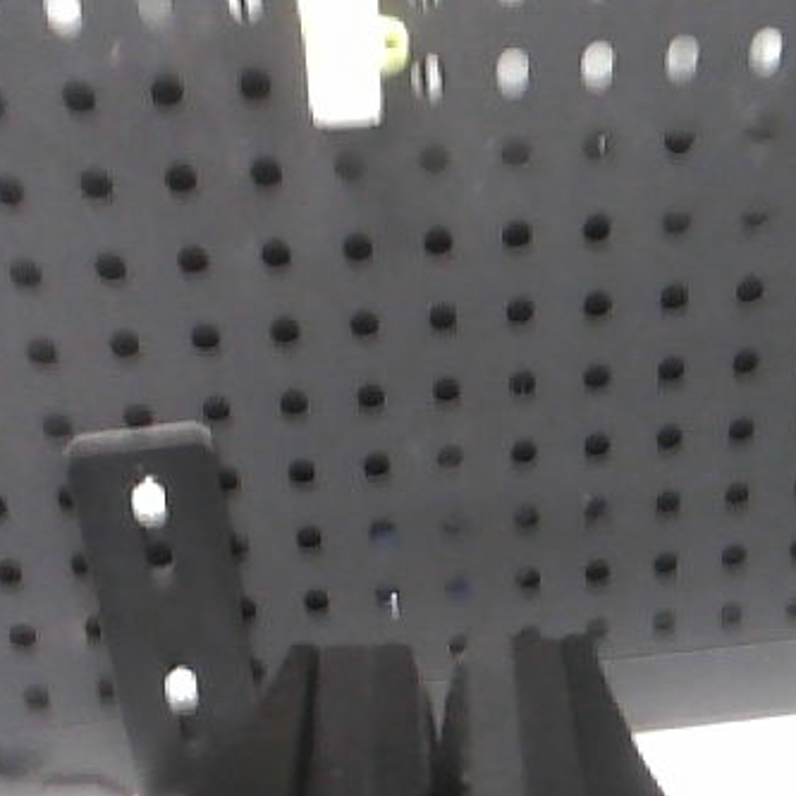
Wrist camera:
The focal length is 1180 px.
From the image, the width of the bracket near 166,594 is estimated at 3.0 centimetres.
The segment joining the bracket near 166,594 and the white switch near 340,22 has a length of 12.4 centimetres.
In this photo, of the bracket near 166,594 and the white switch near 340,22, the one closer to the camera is the white switch.
